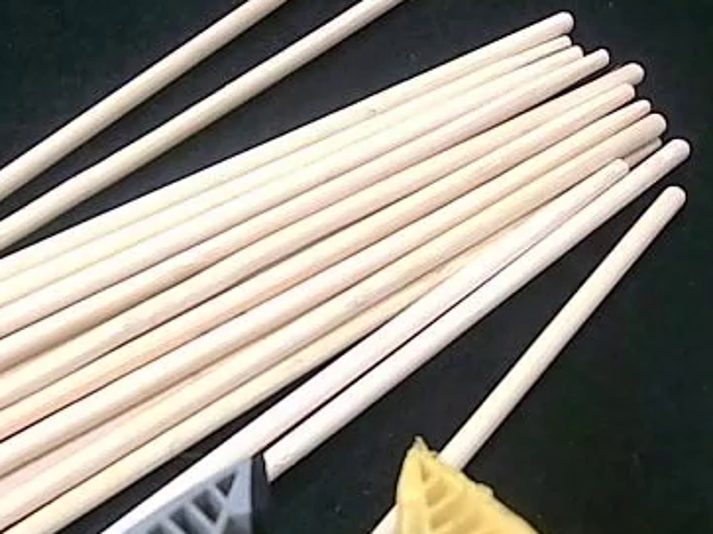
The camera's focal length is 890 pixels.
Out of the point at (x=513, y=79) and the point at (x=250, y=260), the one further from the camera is the point at (x=513, y=79).
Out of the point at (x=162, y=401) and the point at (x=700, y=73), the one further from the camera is the point at (x=700, y=73).
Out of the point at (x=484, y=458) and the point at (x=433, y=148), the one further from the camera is the point at (x=433, y=148).
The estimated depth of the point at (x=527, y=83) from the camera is 8.9 inches.
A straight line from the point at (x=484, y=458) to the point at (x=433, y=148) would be 2.9 inches long.
